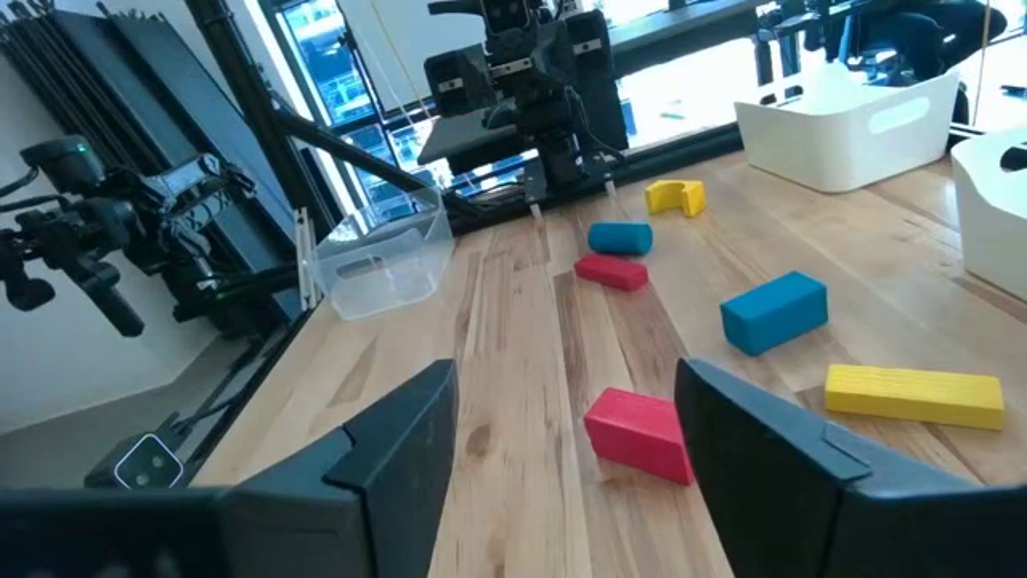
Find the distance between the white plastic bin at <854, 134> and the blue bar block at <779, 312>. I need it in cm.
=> 25.0 cm
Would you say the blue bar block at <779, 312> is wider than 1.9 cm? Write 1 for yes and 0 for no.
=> 1
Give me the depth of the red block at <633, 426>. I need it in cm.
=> 28.0 cm
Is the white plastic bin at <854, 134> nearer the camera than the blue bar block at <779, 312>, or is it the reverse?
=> the blue bar block
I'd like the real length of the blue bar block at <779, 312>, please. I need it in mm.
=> 68 mm
